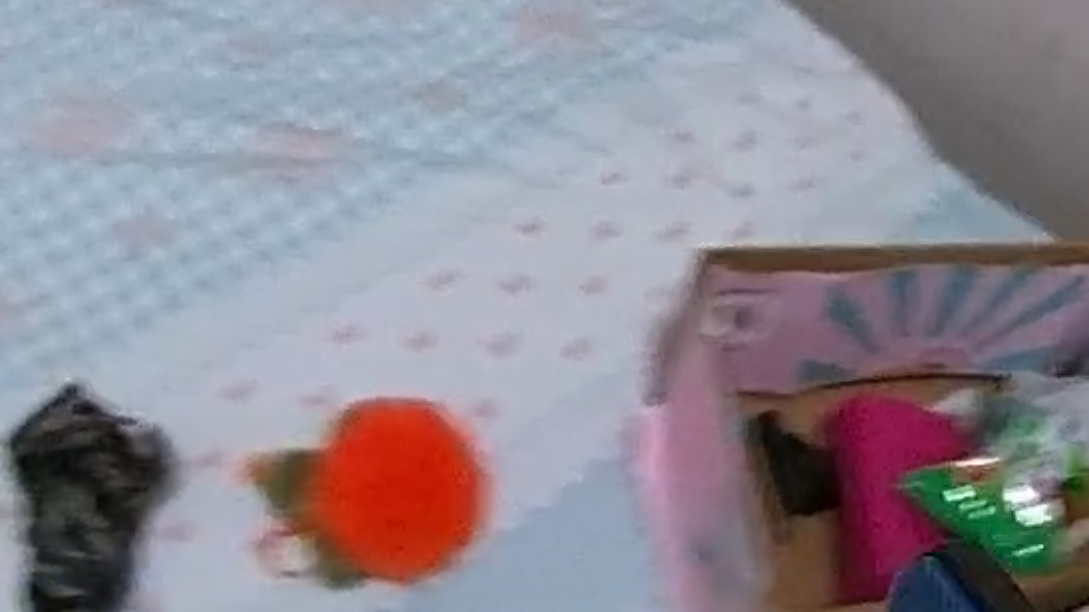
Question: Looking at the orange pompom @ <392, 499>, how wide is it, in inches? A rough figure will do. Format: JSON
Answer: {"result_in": 3}

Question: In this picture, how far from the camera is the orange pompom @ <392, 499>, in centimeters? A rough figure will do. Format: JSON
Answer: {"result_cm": 51}

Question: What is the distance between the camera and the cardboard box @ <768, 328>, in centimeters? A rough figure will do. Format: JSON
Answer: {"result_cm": 55}

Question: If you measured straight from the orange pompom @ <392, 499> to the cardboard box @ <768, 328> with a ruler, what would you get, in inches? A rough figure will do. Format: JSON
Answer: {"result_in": 8}

